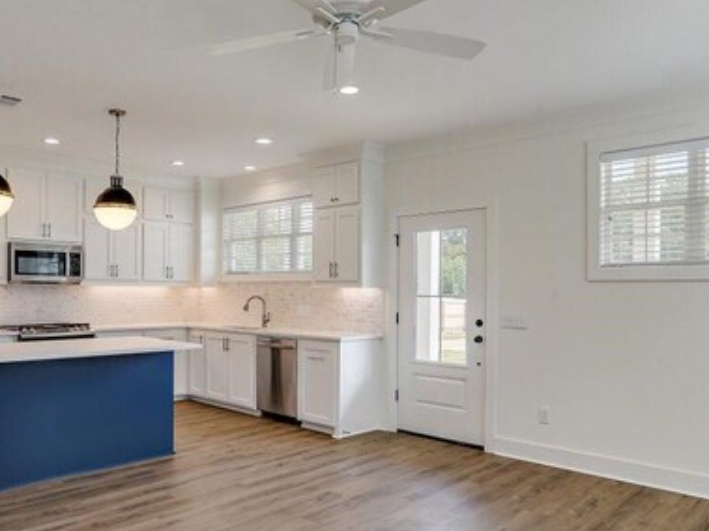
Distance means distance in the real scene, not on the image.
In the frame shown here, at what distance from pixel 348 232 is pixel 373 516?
2980 mm

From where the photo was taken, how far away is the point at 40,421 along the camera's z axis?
403cm

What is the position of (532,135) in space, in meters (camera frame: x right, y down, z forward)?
(1.39, -1.02, 5.12)

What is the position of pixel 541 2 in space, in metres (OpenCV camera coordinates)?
(0.87, -1.24, 3.10)

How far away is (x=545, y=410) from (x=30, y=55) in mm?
4398

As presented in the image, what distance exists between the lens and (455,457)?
5.05 m

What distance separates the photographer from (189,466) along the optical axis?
14.8 ft

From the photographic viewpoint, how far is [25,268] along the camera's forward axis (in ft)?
19.4

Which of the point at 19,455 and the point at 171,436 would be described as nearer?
the point at 19,455

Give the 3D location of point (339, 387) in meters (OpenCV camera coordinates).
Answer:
(-0.15, 1.14, 5.63)

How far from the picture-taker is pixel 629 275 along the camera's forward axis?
15.1ft

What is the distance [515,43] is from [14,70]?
3014 mm

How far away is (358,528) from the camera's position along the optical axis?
3433 millimetres

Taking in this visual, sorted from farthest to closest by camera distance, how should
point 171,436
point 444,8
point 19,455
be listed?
point 171,436, point 19,455, point 444,8

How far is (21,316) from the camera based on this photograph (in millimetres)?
6172

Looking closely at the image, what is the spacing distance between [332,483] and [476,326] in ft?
6.36

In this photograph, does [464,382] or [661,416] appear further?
[464,382]

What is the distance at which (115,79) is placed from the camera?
3949 millimetres

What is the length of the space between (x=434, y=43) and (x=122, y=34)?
1.69m

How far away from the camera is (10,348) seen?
13.3 feet

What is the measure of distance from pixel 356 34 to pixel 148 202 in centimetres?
505

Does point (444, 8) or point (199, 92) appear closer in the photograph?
point (444, 8)

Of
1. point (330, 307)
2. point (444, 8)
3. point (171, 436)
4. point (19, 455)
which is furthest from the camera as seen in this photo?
point (330, 307)
